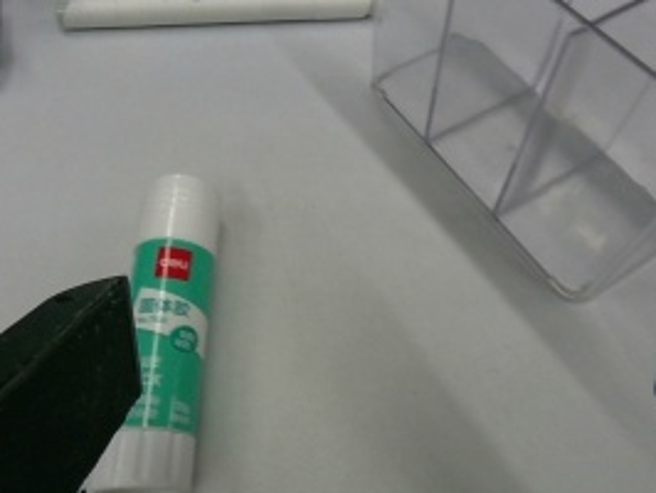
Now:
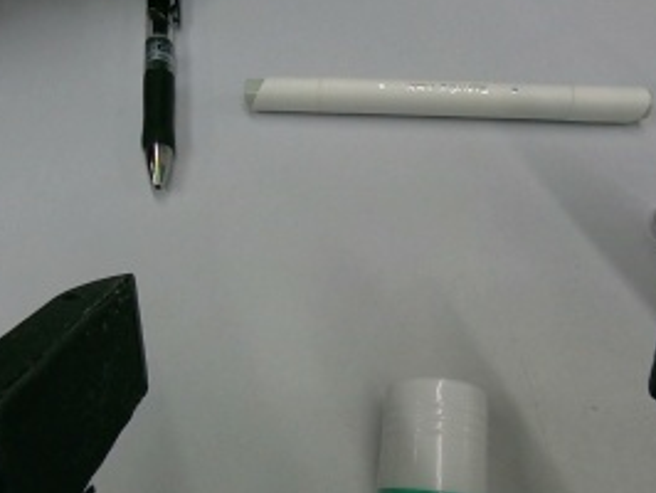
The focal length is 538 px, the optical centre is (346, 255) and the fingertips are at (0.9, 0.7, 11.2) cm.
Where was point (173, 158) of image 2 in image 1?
out of view
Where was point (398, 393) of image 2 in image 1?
[152, 189]
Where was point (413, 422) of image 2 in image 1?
[157, 200]
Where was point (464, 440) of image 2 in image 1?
[192, 208]
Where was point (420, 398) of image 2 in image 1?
[165, 185]
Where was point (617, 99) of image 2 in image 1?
out of view
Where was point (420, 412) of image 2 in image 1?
[163, 195]
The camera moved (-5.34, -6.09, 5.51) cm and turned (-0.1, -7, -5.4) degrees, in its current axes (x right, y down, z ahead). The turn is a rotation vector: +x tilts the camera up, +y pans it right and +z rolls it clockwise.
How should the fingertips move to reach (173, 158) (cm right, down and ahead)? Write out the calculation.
Same point in image 1: out of view, so can't triangulate
Depth by eye: about 19.8 cm
Right of the camera = (x - centre x) * depth / focal length = (173 - 346) * 19.8 / 538 = -6.4 cm
Down from the camera = (y - centre y) * depth / focal length = (158 - 255) * 19.8 / 538 = -3.6 cm
Offset = (right, down, depth) - fingertips = (-6.4, -3.6, 19.8) - (0.9, 0.7, 11.2) = (-7.3, -4.3, 8.6) cm
Would the fingertips close on that exact spot? no
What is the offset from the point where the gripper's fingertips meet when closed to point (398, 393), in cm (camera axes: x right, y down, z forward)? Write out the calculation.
Same point in image 1: (152, 189)
Lens distortion: small
With the camera's turn undone = (152, 189) rotated by (0.1, 7, 5.4) degrees = (230, 176)
Shift in y = 176 - 393 = -217 px
Pixels from centre = 176 - 255 = -79 px
Depth = (focal length * move down - pixels from centre * move ahead) / shift = (538 * (-6.09) - (-79) * 5.51) / (-217) = (-3276.42 - (-435.29)) / (-217) = -2841.13 / (-217) = 13.1 cm
Right of the camera = (x - centre x) * depth / focal length = (398 - 346) * 13.1 / 538 = 1.3 cm
Down from the camera = (y - centre y) * depth / focal length = (393 - 255) * 13.1 / 538 = 3.4 cm
Offset = (right, down, depth) - fingertips = (1.3, 3.4, 13.1) - (0.9, 0.7, 11.2) = (0.4, 2.7, 1.9) cm
Would the fingertips close on that exact spot? no
